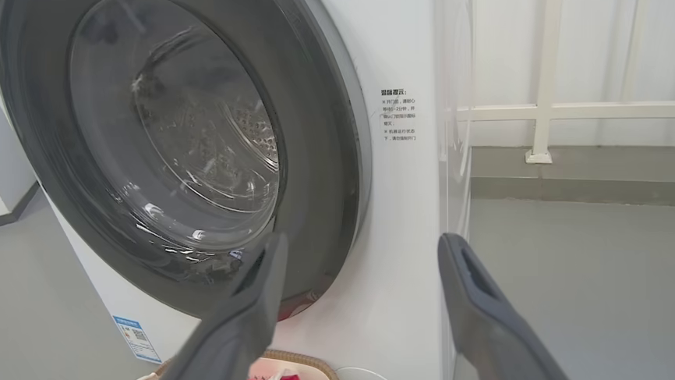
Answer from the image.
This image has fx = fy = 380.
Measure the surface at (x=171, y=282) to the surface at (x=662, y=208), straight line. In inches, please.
40.5
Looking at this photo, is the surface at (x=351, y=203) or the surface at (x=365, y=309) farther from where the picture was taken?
surface at (x=365, y=309)
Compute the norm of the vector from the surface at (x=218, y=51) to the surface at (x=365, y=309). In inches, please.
12.3
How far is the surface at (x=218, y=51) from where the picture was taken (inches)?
14.8
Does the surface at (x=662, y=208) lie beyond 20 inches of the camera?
yes
